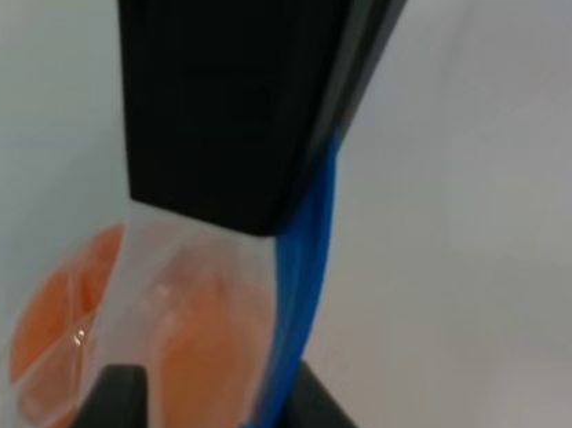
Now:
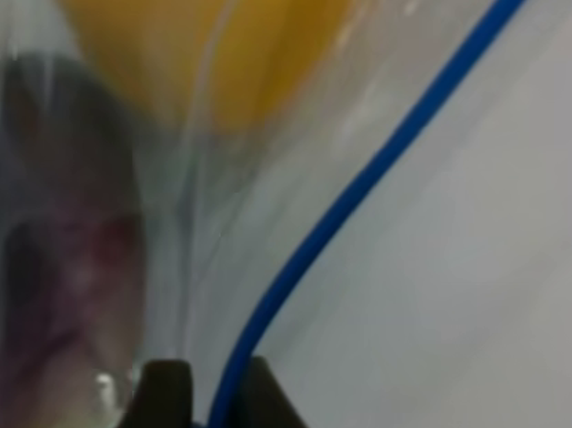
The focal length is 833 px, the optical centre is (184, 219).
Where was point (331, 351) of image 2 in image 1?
out of view
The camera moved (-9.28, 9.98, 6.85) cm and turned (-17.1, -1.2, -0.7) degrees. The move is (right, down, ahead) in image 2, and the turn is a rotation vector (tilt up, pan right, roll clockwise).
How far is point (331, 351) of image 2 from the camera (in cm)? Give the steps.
In image 1: out of view, so can't triangulate
Estimated depth ≈ 18.2 cm
